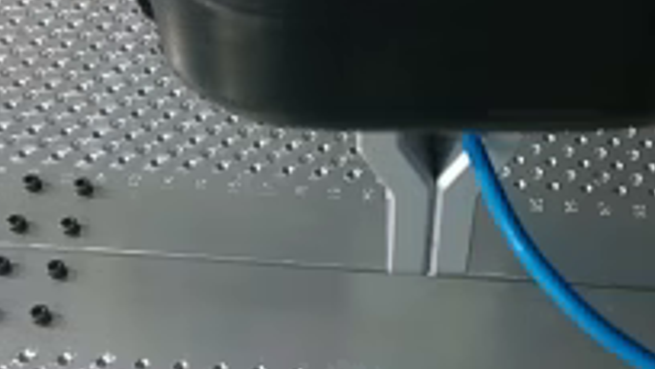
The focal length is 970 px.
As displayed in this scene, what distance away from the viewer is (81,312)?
52.1 cm

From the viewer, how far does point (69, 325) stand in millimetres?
516

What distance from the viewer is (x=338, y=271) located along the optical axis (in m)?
0.539

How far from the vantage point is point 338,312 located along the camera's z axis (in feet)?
1.707

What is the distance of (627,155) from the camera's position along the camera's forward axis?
0.596m

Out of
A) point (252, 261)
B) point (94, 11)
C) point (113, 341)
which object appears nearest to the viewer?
point (113, 341)

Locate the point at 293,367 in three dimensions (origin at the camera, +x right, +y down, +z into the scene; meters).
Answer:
(-0.017, 0.094, 0.498)

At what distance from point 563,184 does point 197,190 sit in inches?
8.59

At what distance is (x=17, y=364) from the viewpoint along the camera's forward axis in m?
0.500

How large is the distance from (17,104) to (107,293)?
6.53 inches

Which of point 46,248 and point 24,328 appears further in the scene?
point 46,248

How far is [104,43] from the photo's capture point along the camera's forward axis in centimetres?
66.6

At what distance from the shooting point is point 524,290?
1.737 feet

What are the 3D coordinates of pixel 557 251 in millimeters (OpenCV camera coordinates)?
(130, 38, 548)

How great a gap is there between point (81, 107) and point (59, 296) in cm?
14.6

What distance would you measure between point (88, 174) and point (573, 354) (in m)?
0.298

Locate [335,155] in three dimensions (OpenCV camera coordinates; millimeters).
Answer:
(5, -18, 597)

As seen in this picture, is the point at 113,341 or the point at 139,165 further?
the point at 139,165

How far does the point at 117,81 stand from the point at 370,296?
0.234 m

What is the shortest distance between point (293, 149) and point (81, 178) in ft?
0.417

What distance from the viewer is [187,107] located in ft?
2.053

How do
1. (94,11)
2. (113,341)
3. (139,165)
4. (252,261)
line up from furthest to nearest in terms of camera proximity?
(94,11) → (139,165) → (252,261) → (113,341)

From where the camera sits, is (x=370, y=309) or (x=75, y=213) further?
(x=75, y=213)
